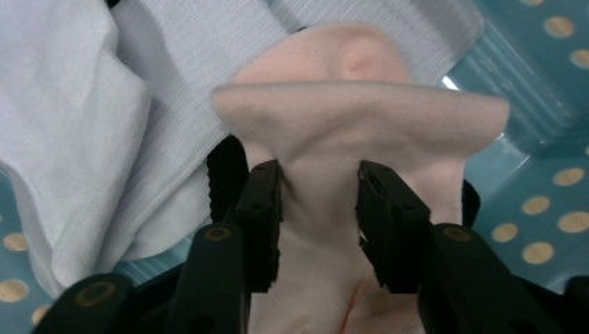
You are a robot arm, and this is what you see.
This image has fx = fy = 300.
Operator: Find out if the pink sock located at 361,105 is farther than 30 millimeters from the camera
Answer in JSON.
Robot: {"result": true}
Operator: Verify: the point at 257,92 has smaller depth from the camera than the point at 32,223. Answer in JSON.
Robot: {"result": true}
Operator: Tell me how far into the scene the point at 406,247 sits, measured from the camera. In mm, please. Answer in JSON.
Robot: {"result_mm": 71}
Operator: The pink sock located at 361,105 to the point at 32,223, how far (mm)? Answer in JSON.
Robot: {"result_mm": 127}
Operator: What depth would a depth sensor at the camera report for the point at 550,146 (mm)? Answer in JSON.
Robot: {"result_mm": 126}
